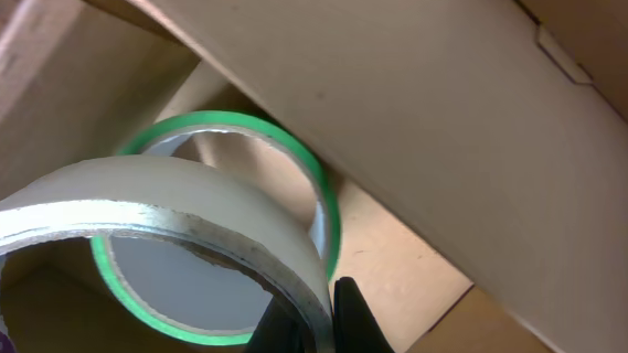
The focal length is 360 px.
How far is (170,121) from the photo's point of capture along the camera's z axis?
12.0cm

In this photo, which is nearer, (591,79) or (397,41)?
(397,41)

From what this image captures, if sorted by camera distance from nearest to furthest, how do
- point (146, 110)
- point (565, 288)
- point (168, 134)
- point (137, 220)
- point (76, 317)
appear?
point (137, 220) < point (565, 288) < point (168, 134) < point (146, 110) < point (76, 317)

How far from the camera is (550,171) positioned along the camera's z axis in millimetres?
116

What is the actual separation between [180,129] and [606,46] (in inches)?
6.91

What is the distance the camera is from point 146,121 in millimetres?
158

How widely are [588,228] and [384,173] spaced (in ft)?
0.276

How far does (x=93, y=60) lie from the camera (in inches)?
3.49

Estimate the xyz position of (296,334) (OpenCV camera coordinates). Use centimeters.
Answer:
(-0.3, 3.0, 6.8)

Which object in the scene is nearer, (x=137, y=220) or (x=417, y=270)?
(x=137, y=220)

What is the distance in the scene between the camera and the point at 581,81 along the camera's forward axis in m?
0.152

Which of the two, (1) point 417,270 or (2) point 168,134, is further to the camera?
(1) point 417,270

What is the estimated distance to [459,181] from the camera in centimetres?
9.3

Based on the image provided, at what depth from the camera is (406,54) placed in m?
0.101

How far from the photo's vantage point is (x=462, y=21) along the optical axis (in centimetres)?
12.3

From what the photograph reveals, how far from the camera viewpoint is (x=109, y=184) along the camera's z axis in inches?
2.60

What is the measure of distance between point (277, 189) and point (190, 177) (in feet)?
0.342

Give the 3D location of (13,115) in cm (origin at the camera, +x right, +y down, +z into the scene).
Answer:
(-6.4, -1.3, 7.8)

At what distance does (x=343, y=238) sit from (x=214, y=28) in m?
0.133

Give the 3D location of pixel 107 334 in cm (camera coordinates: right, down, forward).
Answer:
(-9.9, 7.6, 17.4)

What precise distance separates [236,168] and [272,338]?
0.122m

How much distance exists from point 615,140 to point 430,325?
130 mm

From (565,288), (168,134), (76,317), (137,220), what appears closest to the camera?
(137,220)
